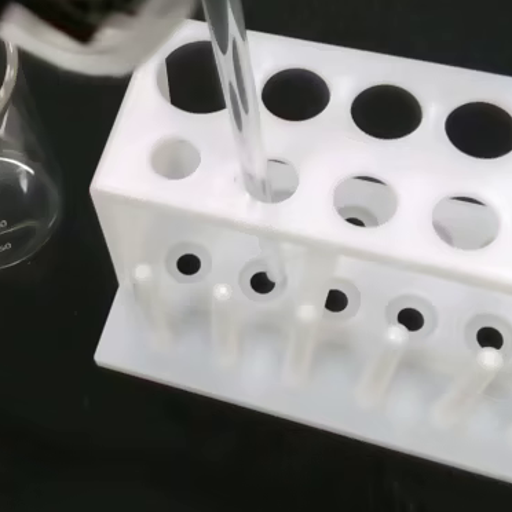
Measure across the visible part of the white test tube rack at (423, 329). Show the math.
Physical span ~ 13.2 cm
Edges: (323, 426), (392, 57)
Span in pixels = sqrt((392 - 323)**2 + (426 - 57)**2) = 375 px
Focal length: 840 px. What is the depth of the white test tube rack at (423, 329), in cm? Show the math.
Distance from the camera = focal length * physical span / span in pixels = 840 * 13.2 / 375 = 29.6 cm
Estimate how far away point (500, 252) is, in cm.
23.8
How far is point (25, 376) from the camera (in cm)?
32.8
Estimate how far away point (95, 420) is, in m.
0.32
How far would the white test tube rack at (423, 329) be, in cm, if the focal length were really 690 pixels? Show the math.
Distance from the camera = focal length * physical span / span in pixels = 690 * 13.2 / 375 = 24.3 cm
